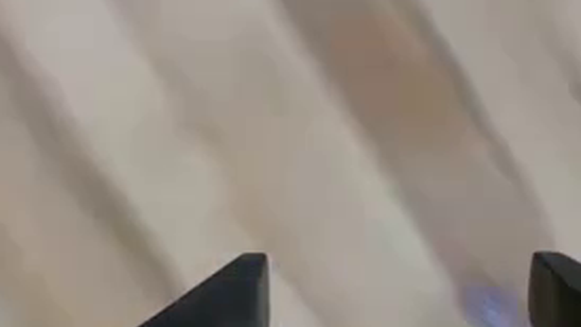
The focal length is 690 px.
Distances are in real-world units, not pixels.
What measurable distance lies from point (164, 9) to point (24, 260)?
0.11 meters

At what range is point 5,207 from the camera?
0.28 m

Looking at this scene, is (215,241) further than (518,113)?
Yes

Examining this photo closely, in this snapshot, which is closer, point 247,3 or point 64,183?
point 247,3

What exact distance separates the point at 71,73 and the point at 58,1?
2.6 cm

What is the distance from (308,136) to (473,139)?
6.1 cm

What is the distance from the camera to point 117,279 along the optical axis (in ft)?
0.91

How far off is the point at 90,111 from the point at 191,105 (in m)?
0.04

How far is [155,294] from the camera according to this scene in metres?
0.28

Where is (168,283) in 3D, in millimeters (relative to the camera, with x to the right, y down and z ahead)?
(-47, 47, 276)

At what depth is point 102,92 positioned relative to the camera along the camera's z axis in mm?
262

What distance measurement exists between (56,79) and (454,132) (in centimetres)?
14.9

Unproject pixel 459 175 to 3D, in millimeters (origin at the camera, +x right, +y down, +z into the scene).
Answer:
(64, 4, 255)

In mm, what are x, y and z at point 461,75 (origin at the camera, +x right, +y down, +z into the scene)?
(62, -32, 247)

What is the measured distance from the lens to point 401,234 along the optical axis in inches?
10.32

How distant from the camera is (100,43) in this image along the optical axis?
258mm

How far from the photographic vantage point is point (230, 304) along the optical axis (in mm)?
86

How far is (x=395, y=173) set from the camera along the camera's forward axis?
257 millimetres

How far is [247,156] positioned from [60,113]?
72 millimetres

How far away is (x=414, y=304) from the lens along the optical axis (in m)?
0.27

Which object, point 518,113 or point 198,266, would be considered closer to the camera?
point 518,113
